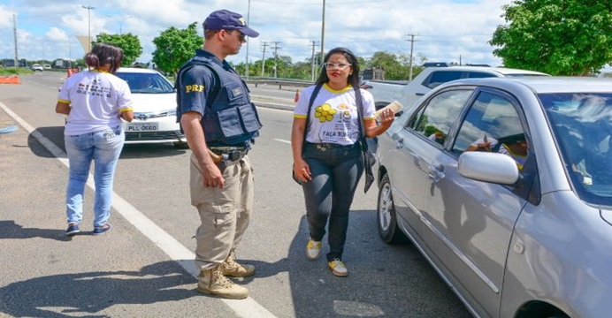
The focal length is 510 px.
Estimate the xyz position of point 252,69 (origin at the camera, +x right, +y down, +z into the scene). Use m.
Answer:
(-8.38, -14.06, 79.31)

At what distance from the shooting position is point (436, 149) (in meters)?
3.54

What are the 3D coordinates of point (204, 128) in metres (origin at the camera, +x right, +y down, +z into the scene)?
(-0.63, -0.19, 3.17)

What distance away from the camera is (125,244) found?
4348 mm

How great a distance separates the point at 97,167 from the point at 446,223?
306cm

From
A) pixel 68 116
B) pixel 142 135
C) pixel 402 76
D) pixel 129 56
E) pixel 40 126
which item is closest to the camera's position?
pixel 68 116

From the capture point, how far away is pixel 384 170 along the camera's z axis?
472cm

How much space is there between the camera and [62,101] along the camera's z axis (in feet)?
14.7

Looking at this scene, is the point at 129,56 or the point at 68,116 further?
the point at 129,56

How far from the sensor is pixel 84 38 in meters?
20.0

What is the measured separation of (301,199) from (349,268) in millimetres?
2118

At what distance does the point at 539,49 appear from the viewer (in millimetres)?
16266

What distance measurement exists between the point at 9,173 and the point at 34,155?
1.37m

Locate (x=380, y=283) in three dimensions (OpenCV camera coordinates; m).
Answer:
(0.55, 0.92, 3.71)

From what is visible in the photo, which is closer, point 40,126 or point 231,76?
point 231,76

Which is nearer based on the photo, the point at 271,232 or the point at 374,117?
the point at 374,117

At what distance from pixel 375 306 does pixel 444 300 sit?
49cm

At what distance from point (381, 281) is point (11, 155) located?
23.1 feet

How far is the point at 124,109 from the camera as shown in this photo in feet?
14.7

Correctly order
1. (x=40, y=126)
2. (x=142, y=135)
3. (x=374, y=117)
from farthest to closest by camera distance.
(x=40, y=126)
(x=142, y=135)
(x=374, y=117)

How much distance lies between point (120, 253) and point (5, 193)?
2744mm

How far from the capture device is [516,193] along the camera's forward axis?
2379mm

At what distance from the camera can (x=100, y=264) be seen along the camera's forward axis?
3.92 m
